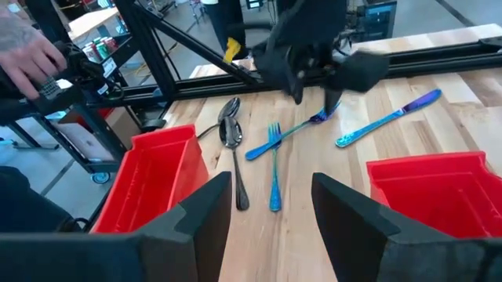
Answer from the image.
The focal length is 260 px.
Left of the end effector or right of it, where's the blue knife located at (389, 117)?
right

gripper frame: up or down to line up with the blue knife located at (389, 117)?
down

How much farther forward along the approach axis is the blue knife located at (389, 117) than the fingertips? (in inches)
12.7

